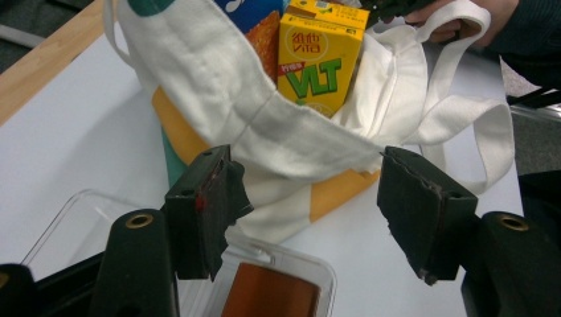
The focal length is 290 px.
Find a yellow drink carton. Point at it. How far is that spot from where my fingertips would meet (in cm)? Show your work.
Where the fingertips would meet: pixel (306, 163), depth ≈ 11.2 cm
Yellow drink carton: pixel (322, 25), depth ≈ 21.4 cm
Ahead = object depth - fingertip depth = 21.4 - 11.2 = 10.2 cm
Right of the fingertips ≈ 2.1 cm
Down from the fingertips ≈ -10.2 cm
Distance = √(ahead² + right² + down²) = √(10.2² + 2.1² + (-10.2)²) = 14.6 cm
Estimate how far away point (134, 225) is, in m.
0.07
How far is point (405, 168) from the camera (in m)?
0.09
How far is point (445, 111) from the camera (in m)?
0.18
